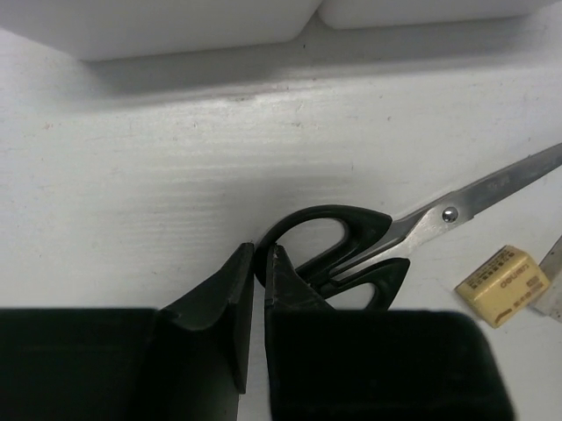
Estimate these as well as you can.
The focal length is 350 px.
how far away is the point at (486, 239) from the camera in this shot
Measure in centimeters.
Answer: around 15.9 cm
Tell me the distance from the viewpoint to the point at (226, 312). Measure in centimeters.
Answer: around 8.5 cm
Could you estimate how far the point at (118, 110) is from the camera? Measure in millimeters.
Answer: around 134 mm
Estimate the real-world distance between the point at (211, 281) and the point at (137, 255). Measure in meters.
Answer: around 0.063 m
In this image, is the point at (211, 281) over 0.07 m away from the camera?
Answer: yes
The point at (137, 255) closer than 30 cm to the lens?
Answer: yes
